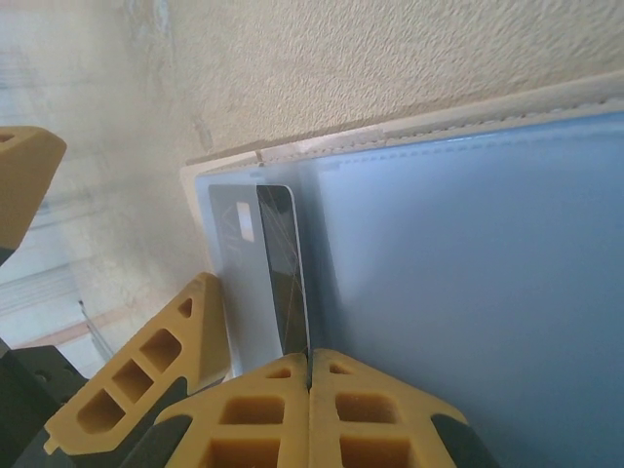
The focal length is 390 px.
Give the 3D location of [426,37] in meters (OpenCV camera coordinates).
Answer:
(0.019, -0.032, 0.064)

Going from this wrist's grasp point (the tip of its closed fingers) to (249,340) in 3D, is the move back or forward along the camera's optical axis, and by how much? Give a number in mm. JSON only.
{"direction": "forward", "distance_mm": 35}

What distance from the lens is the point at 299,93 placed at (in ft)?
0.297

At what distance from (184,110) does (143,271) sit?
0.152 meters

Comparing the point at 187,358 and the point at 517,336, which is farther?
the point at 187,358

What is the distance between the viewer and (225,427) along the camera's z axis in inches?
2.36

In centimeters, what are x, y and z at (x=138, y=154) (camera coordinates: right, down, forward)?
(-8.5, -3.9, 19.1)

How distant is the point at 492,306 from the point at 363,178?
0.035m

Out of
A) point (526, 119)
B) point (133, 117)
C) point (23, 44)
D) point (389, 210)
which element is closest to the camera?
point (526, 119)

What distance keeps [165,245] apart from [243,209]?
109 mm

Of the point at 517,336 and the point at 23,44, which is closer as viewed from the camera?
the point at 517,336

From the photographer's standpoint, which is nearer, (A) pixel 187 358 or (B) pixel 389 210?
(B) pixel 389 210

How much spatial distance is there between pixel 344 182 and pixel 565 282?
0.045 meters

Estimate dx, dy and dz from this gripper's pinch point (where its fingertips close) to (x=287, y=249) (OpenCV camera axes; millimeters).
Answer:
(-6, -29, 5)

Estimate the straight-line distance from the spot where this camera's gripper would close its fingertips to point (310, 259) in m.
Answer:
0.027

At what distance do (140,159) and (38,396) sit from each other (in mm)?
111

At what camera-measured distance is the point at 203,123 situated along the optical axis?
0.131 metres

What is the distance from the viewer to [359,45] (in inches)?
2.91

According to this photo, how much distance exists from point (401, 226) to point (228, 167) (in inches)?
2.74

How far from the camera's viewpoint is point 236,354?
0.464 feet

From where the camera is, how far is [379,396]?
7.1cm

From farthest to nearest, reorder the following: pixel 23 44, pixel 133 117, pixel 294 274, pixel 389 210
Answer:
1. pixel 23 44
2. pixel 133 117
3. pixel 294 274
4. pixel 389 210

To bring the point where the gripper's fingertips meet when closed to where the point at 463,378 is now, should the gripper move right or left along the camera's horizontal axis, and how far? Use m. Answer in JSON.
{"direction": "right", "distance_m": 0.031}

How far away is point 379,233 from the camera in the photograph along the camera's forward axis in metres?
0.081

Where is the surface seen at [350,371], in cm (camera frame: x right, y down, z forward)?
(0.8, 2.9, 8.0)

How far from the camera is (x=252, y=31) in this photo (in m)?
0.097

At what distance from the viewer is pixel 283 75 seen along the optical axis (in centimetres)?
9.3
